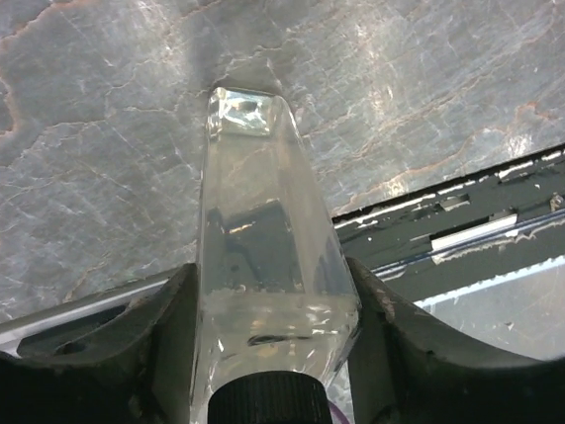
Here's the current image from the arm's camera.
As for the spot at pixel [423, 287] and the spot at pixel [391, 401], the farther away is the spot at pixel [423, 287].
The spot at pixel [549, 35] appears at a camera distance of 228 mm.
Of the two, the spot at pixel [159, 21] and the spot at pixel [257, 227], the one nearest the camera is the spot at pixel [257, 227].
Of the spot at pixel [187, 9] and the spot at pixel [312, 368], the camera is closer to the spot at pixel [312, 368].
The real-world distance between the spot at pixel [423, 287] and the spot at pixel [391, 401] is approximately 276 mm.
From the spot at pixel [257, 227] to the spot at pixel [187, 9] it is 131 mm.
